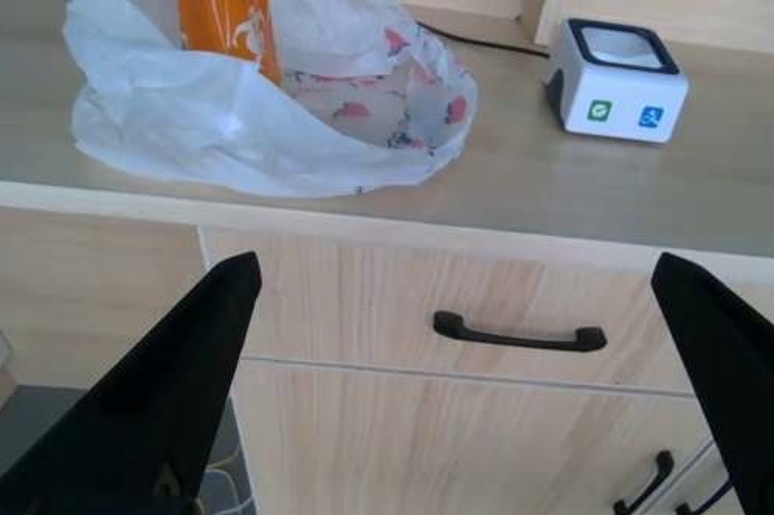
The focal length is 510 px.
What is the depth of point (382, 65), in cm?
46.5
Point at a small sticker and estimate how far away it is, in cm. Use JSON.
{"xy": [601, 109], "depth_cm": 43.0}
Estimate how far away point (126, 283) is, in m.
1.001
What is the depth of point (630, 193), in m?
0.382
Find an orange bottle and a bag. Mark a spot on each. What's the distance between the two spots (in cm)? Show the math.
Orange bottle: pixel (225, 24), depth ~ 34.1 cm
Bag: pixel (183, 117), depth ~ 24.7 cm
Difference across the image ~ 9.7 cm
Depth difference = 34.1 - 24.7 = 9.4 cm
Total distance = sqrt(difference across the image**2 + depth difference**2) = sqrt(9.7**2 + 9.4**2) = 13.5 cm
